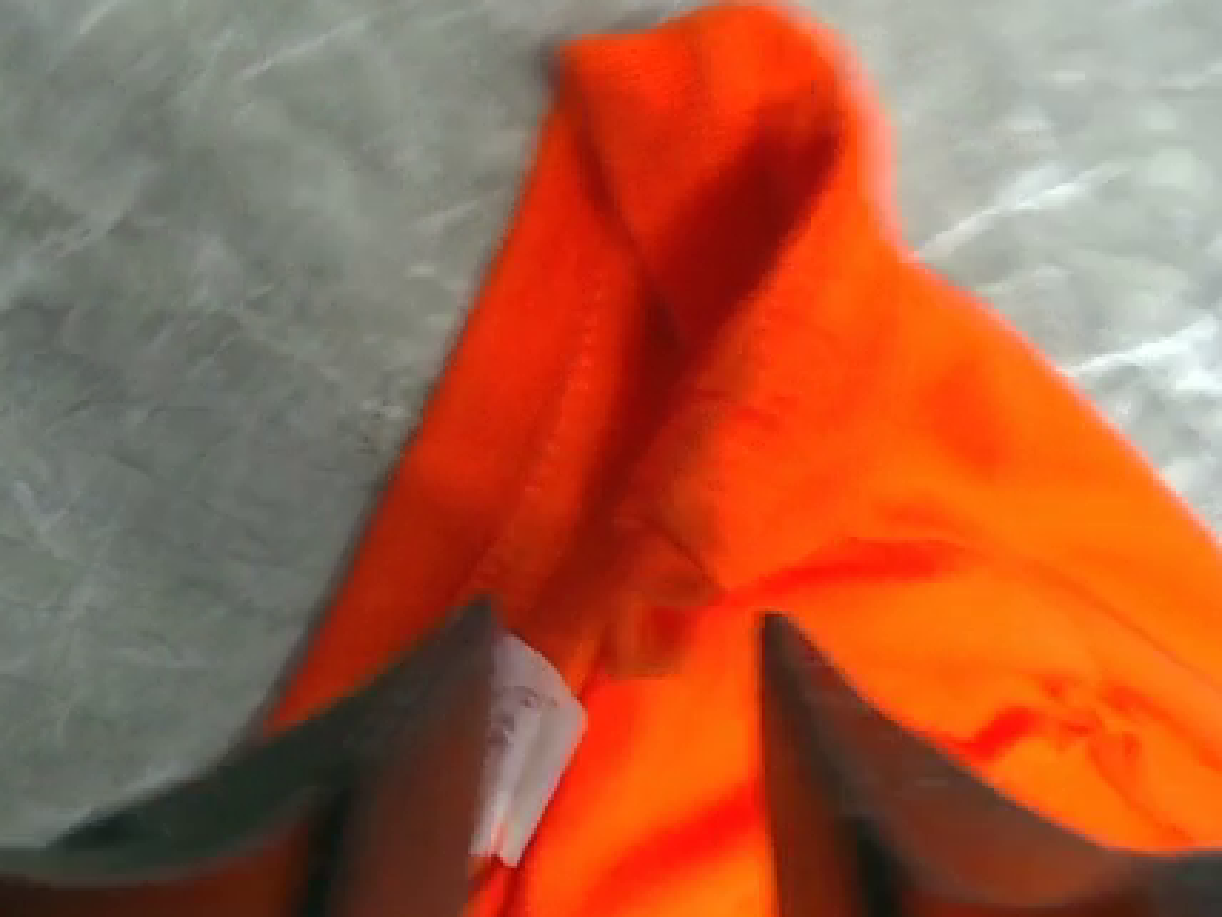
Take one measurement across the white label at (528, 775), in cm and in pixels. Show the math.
Physical span ≈ 3.4 cm
Endpoints: (519, 865), (541, 655)
Span in the image = √((541 − 519)² + (865 − 655)²) = 211 px
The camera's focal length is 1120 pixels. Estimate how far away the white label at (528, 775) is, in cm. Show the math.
Distance = focal length × physical span / span in the image = 1120 × 3.4 / 211 = 18.0 cm
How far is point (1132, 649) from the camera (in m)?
0.304
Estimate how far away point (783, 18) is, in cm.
15.3
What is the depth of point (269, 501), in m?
0.159
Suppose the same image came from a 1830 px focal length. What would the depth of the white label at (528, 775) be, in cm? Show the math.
Distance = focal length × physical span / span in the image = 1830 × 3.4 / 211 = 29.5 cm
